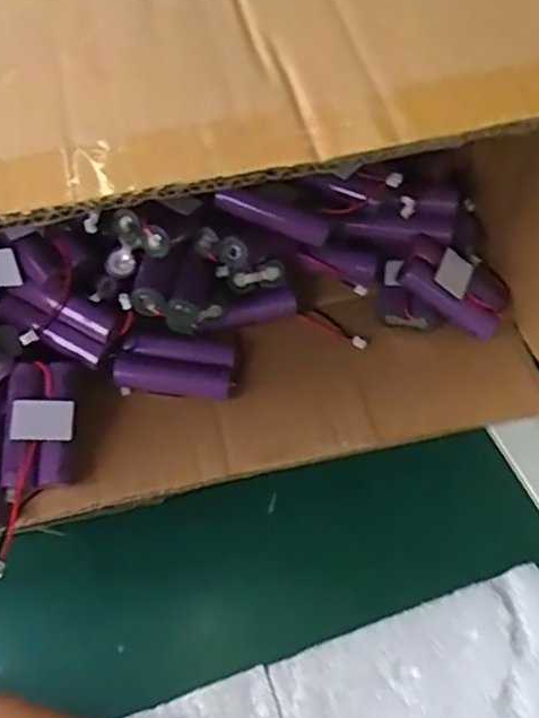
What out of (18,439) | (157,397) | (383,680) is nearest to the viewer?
(383,680)

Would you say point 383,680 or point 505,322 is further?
point 505,322

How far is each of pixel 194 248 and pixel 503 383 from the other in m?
0.20

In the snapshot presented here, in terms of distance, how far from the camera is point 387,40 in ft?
0.75

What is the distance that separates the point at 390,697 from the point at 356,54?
0.27m

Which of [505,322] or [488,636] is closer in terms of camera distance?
[488,636]

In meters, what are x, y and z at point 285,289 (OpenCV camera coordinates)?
(0.009, -0.042, 0.409)

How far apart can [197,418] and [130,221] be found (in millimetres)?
113

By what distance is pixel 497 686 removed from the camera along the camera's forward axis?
1.011 ft

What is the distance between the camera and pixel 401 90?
22.0 cm

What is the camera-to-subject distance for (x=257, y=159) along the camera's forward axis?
20.6 centimetres

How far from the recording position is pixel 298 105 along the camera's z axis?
0.708 feet

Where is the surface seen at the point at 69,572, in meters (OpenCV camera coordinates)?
(-0.101, 0.108, 0.346)

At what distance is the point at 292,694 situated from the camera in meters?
0.31

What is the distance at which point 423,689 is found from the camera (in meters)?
0.31

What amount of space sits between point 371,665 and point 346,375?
0.512 ft

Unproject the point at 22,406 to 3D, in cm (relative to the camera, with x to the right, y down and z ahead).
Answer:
(-12.9, 2.5, 35.2)

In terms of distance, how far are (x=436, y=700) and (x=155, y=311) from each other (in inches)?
8.85

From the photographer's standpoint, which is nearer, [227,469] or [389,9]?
[389,9]

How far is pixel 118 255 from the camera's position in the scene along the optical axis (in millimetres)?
380

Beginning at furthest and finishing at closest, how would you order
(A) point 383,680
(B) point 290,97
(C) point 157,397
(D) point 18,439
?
(C) point 157,397, (D) point 18,439, (A) point 383,680, (B) point 290,97

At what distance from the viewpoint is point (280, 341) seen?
413 millimetres
